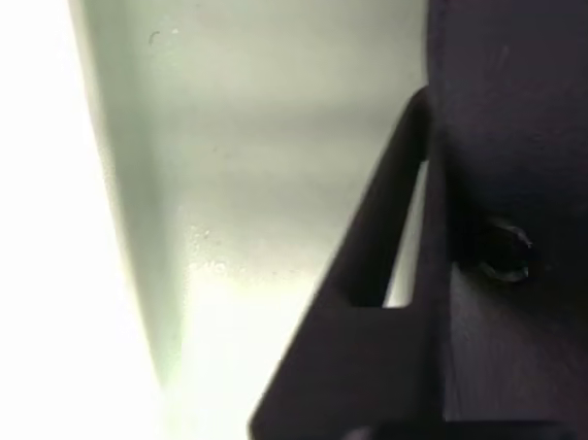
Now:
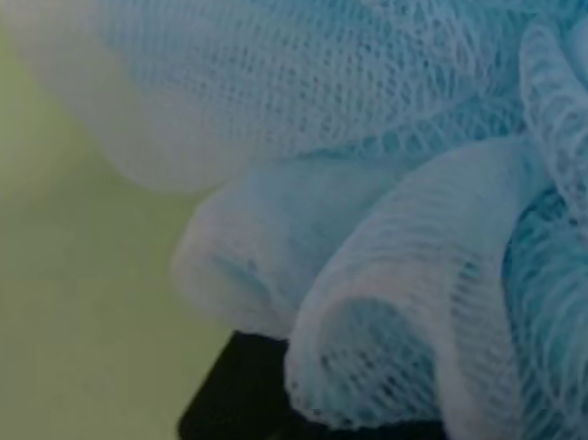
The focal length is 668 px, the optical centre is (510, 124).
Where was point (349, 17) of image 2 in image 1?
out of view
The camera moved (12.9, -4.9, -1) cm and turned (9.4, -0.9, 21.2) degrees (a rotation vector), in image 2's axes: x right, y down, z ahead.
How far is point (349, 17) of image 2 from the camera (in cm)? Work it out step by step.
Same point in image 1: out of view, so can't triangulate
Depth by eye ≈ 9.0 cm
